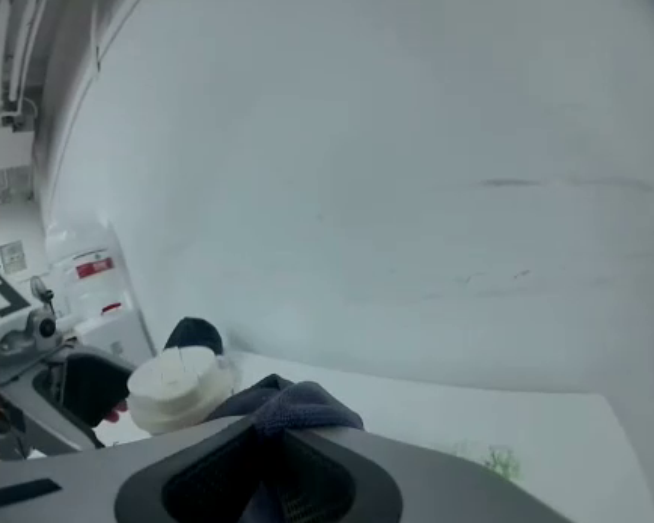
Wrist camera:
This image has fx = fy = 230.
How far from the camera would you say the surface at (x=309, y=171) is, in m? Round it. The z-distance from the camera to the surface at (x=309, y=171) is 0.42 m.
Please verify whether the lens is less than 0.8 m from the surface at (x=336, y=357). yes
